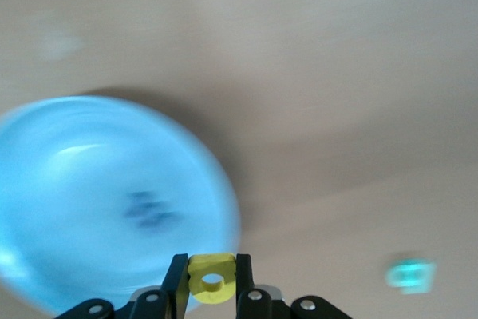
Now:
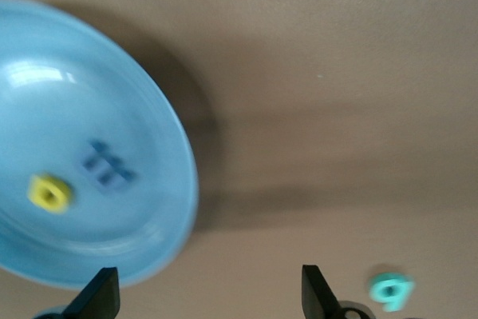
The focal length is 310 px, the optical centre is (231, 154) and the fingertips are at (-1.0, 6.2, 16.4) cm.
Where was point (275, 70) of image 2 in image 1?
[272, 107]
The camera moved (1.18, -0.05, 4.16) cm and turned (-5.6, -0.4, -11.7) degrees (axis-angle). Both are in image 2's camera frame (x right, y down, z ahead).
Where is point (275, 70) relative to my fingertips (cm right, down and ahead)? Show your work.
In image 1: (272, 107)
Lens distortion: small
Corrected for the turn = (272, 107) rotated by (5.6, 0.4, 11.7) degrees = (287, 85)
Parallax in y = 85 - 70 = 15 px
Pixels from centre = 85 - 154 = -69 px
Depth = (focal length * move down - pixels from centre * move ahead) / parallax = (310 * (-0.05) - (-69) * 4.16) / 15 = (-15.5 - (-287.04)) / 15 = 271.54 / 15 = 18.1 cm
Right of the camera = (x - centre x) * depth / focal length = (275 - 231) * 18.1 / 310 = 2.6 cm
Down from the camera = (y - centre y) * depth / focal length = (70 - 154) * 18.1 / 310 = -4.9 cm
From the fingertips = (right, down, depth) - fingertips = (2.6, -4.9, 18.1) - (-1.0, 6.2, 16.4) = (3.6, -11.1, 1.7) cm
Between the fingers? no
